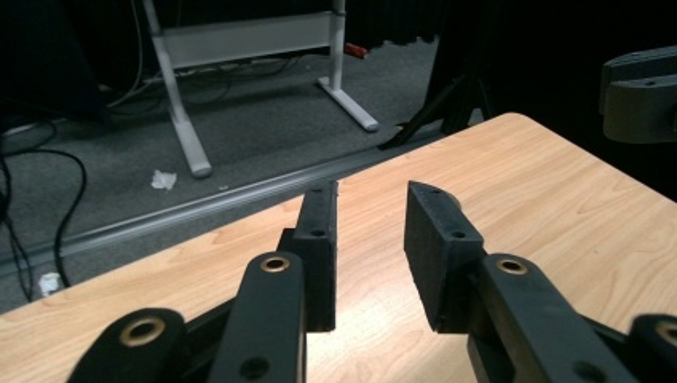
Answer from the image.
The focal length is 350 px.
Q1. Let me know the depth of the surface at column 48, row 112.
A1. 141.5 centimeters.

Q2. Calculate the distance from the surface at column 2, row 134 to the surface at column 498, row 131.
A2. 180.9 centimeters.

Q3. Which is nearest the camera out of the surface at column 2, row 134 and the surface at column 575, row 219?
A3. The surface at column 575, row 219.

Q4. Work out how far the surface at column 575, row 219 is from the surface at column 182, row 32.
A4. 139.6 centimeters.

